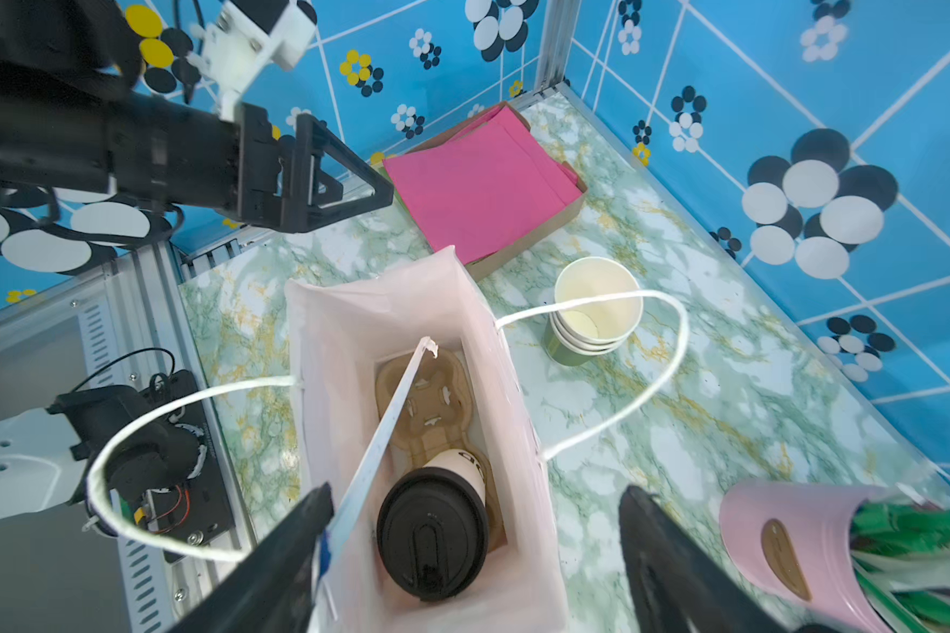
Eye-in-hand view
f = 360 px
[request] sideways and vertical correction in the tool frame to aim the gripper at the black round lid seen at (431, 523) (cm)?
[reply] left: 2.6 cm, down: 17.1 cm
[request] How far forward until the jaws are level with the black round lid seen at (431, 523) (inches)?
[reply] 4.3 in
